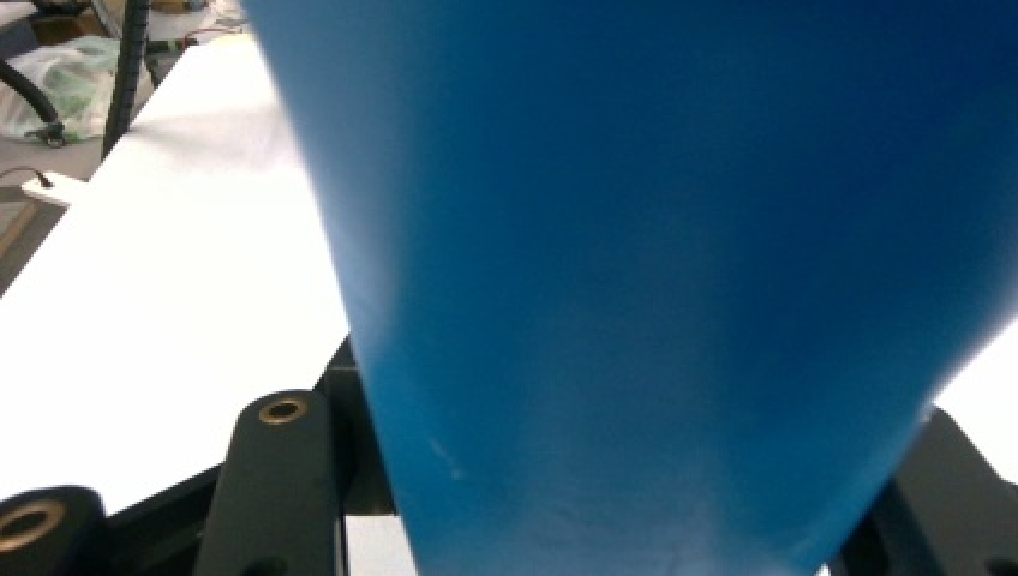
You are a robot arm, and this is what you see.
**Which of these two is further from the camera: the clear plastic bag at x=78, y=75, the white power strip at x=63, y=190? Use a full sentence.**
Given the clear plastic bag at x=78, y=75 and the white power strip at x=63, y=190, the farther one from the lens is the clear plastic bag.

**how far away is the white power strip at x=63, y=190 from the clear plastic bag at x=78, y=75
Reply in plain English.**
Straight-line distance, the clear plastic bag at x=78, y=75 to the white power strip at x=63, y=190: 49.2 centimeters.

